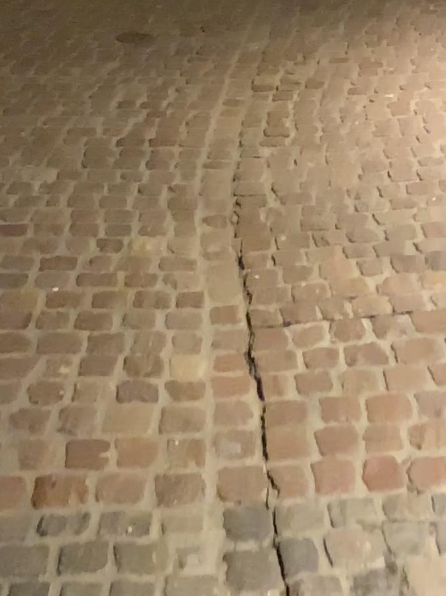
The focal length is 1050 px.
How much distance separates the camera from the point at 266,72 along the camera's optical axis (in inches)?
174

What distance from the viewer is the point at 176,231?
3126 mm

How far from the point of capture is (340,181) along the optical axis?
11.0 ft

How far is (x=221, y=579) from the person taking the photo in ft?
6.24

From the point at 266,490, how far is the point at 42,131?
2.13 m

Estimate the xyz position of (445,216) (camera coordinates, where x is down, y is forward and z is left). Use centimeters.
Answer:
(-24, 306, -65)

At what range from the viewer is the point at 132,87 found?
4.29 metres

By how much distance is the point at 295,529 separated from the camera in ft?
6.57

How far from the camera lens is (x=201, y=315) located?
2.71m

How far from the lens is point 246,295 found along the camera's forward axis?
9.15 feet

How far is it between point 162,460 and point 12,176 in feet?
5.19

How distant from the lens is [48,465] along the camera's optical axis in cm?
218

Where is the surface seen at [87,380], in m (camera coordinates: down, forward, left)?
(0.19, 2.46, 0.31)

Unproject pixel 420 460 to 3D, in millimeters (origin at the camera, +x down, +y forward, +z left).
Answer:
(322, 2149, -396)
